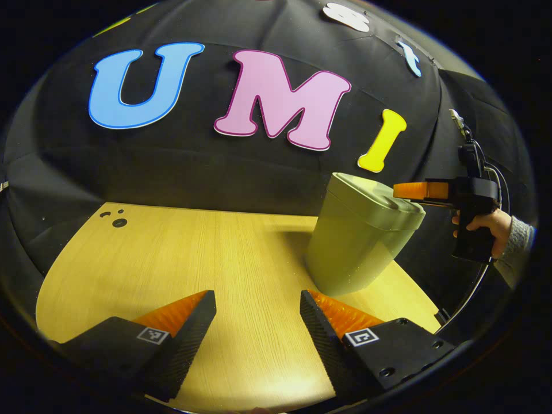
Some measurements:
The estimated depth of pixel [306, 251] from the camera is fifty centimetres.
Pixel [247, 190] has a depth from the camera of fifty-eight centimetres.
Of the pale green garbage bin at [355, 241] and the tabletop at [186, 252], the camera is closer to the pale green garbage bin.
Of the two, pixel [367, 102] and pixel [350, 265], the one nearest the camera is pixel [350, 265].
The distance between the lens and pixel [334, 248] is thirty-eight centimetres.
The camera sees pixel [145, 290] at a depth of twenty-eight centimetres.
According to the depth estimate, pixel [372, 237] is thirty-one centimetres from the camera.
